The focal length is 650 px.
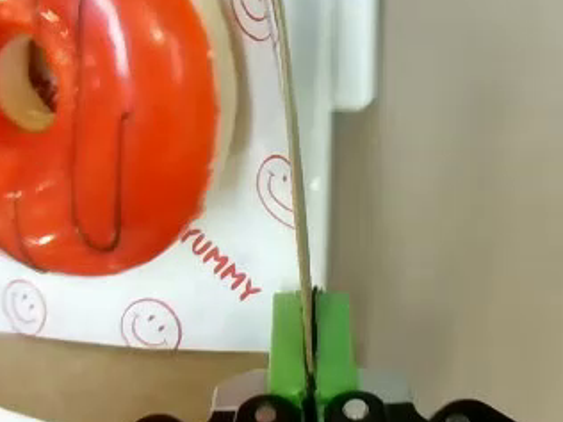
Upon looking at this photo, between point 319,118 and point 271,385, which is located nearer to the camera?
point 271,385

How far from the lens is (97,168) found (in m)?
0.123

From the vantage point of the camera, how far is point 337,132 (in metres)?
0.245

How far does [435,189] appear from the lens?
24.0 cm

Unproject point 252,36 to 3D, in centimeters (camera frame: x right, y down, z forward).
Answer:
(-0.6, -3.7, 13.5)

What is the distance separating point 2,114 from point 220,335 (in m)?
0.076

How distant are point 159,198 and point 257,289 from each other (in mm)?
41

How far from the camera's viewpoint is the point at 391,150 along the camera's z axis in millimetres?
241

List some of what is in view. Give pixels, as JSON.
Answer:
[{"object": "red donut", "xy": [59, 104]}, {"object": "thin cardboard wall", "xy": [301, 223]}]

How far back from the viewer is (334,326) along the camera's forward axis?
13.2cm

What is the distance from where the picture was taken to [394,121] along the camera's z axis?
238mm

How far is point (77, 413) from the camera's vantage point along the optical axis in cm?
16.7

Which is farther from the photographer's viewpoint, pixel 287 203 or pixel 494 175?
pixel 494 175

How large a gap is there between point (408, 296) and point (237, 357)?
0.109 m

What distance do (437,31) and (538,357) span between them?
135mm

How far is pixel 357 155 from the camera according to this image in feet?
0.803

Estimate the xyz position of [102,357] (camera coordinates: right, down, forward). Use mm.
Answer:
(-50, 42, 173)

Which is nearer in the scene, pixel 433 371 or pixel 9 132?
pixel 9 132
